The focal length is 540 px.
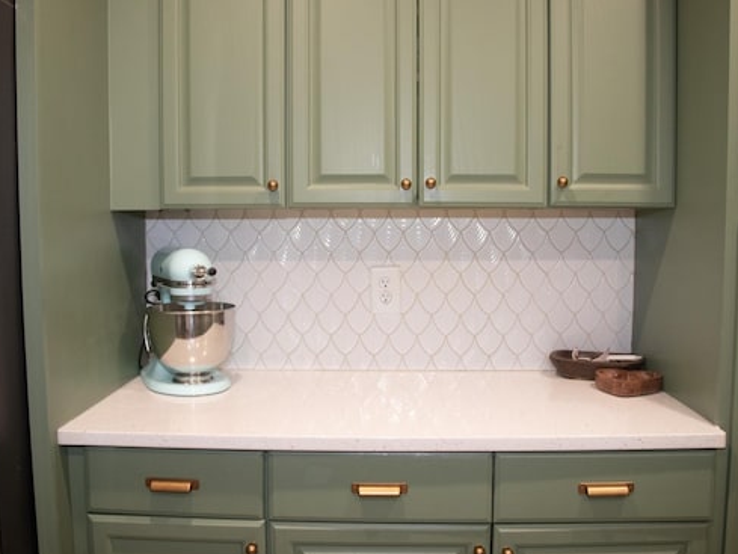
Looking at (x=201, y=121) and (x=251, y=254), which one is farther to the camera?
(x=251, y=254)

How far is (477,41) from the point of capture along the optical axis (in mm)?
1433

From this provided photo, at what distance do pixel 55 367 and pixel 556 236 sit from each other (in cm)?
148

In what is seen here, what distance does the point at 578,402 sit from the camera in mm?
1469

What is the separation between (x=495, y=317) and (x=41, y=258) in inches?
51.3

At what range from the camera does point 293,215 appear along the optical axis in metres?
1.79

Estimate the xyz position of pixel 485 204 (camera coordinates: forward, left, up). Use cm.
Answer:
(146, -32, 20)

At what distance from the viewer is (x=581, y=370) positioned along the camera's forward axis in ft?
5.47

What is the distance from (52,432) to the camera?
1231 mm

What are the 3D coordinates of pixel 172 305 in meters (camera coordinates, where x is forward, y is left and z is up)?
(1.54, 0.56, -0.08)

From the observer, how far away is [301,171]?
1465 millimetres

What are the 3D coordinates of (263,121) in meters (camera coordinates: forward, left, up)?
(1.46, 0.29, 0.42)

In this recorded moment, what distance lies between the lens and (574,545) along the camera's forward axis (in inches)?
49.6

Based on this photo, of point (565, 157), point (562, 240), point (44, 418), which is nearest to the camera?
point (44, 418)

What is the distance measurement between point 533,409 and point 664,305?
519 millimetres

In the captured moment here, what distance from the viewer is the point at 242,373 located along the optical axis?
178 centimetres

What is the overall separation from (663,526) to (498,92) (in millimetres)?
1151

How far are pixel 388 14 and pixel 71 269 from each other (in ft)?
3.43

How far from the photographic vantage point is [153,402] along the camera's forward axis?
1462mm

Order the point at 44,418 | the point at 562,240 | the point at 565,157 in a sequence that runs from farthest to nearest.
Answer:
the point at 562,240 → the point at 565,157 → the point at 44,418

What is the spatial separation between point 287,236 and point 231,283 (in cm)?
24

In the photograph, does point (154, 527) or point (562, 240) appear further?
point (562, 240)

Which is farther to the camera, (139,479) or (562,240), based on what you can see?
(562,240)
